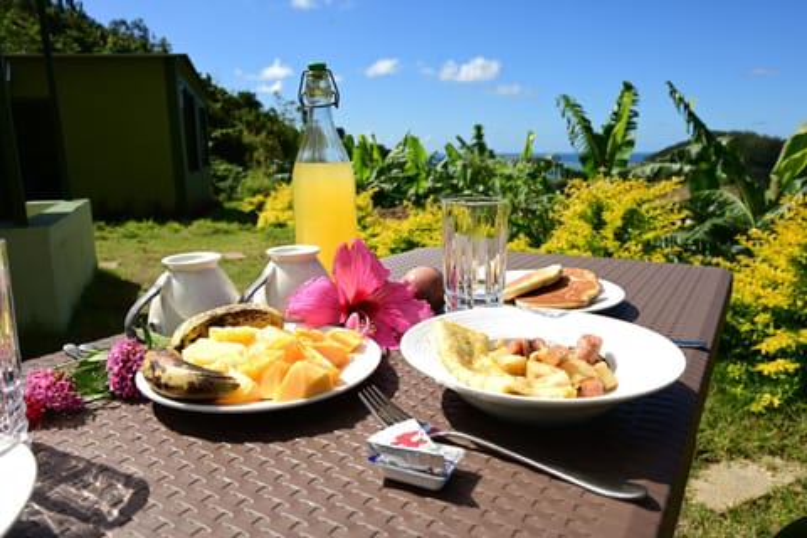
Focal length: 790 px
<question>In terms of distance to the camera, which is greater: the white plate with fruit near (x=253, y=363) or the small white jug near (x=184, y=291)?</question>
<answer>the small white jug</answer>
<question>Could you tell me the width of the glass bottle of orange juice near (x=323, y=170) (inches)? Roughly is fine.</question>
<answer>3 inches</answer>
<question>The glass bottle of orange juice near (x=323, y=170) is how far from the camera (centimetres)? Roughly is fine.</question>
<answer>90 centimetres</answer>
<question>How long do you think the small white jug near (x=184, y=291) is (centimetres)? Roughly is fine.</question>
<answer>10 centimetres</answer>
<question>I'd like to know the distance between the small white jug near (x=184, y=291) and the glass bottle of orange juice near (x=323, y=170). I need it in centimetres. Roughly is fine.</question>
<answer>25 centimetres</answer>
